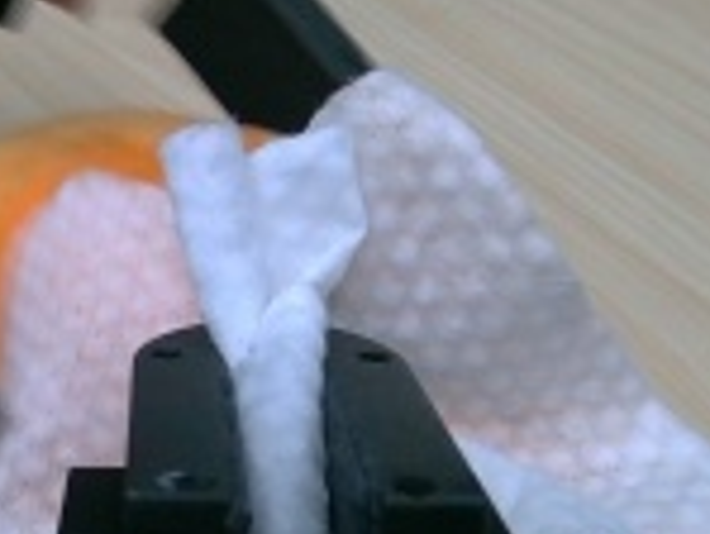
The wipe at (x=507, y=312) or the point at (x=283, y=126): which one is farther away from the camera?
The point at (x=283, y=126).
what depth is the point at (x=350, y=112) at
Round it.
14 cm.
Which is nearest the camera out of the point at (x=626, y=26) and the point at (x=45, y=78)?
The point at (x=45, y=78).
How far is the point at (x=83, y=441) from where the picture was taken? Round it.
10 cm.
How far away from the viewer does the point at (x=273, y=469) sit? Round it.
9 cm.
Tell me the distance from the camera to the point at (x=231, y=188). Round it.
13 cm.
